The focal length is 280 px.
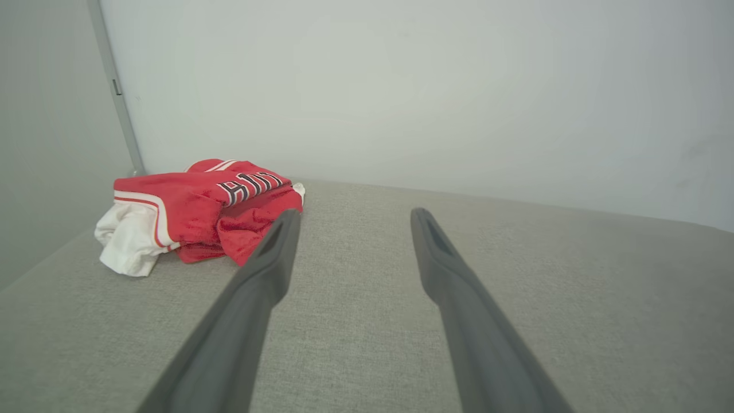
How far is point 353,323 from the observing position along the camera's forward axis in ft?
0.782

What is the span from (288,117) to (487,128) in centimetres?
45.9

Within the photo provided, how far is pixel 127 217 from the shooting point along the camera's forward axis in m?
0.301

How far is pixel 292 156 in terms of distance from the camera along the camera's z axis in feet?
2.285

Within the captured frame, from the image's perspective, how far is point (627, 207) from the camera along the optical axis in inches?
27.61

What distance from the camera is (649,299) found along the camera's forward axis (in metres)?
0.288

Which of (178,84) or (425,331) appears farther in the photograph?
(178,84)

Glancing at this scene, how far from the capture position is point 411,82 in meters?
0.602

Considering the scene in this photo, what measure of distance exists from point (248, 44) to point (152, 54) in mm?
229

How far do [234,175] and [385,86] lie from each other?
40.0cm

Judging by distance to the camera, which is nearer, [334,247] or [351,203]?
[334,247]

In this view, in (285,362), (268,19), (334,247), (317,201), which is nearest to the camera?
(285,362)

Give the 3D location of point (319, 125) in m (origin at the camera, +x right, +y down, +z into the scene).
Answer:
(-0.111, -0.168, 0.655)

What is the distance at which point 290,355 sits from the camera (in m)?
0.212

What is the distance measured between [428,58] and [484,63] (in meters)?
0.118

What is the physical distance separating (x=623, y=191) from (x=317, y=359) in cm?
84.4

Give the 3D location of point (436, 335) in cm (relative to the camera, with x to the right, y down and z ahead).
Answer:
(5.8, 11.8, 23.5)

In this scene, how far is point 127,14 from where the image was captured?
22.46 inches

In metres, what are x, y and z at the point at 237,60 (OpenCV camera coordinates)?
(-0.284, -0.298, 0.603)

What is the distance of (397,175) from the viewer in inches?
27.53

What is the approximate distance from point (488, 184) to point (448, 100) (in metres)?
0.235

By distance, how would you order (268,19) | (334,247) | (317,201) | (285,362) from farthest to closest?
(268,19) > (317,201) > (334,247) > (285,362)

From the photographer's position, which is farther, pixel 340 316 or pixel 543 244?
pixel 543 244
